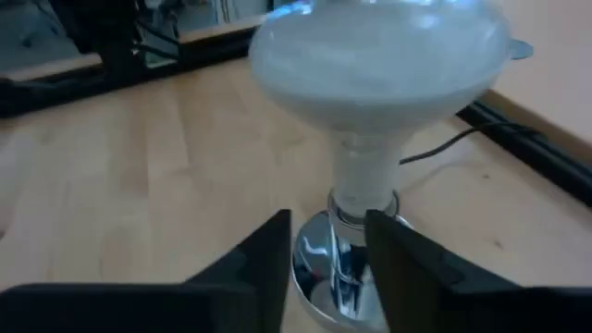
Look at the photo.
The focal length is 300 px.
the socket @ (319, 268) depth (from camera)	20.7 centimetres
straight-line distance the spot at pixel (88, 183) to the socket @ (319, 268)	26.7 centimetres
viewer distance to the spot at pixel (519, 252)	22.5 centimetres
